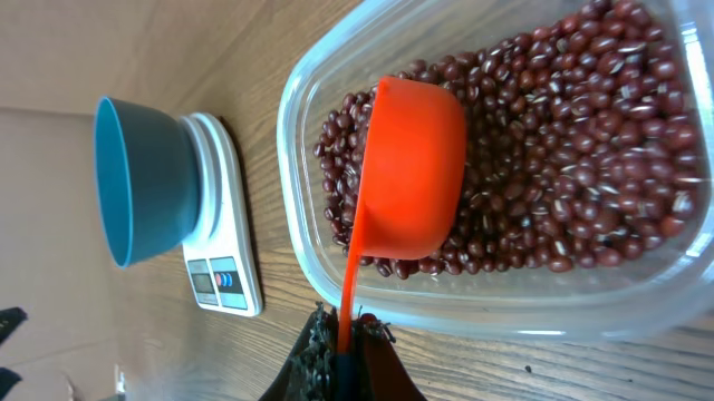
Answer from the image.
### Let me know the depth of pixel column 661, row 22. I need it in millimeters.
107

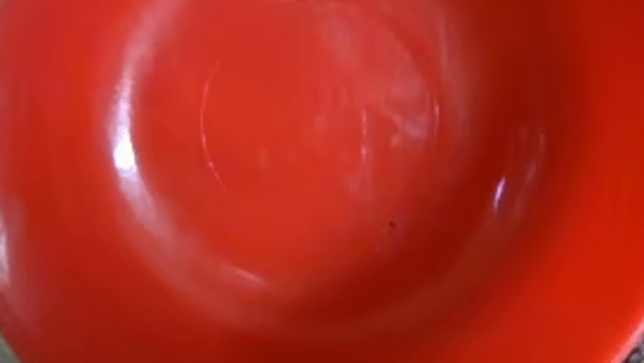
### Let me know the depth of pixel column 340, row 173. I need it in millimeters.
93

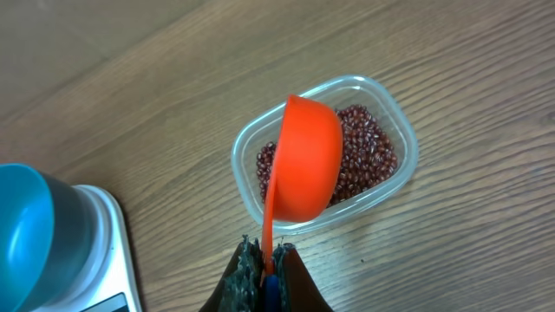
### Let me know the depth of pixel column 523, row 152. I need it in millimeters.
271

